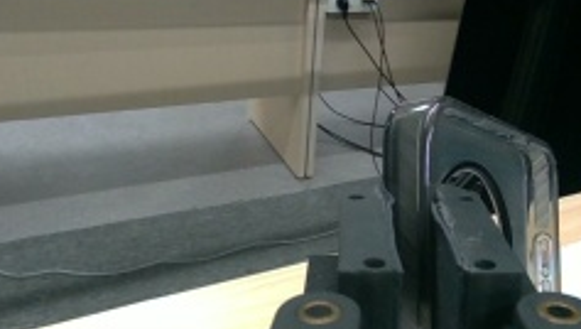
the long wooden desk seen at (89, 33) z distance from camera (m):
1.5
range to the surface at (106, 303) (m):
1.4
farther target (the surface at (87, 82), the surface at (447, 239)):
surface at (87, 82)
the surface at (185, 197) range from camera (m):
1.8
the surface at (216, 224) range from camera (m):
1.7
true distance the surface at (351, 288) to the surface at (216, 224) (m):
1.7
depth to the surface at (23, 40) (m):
1.5
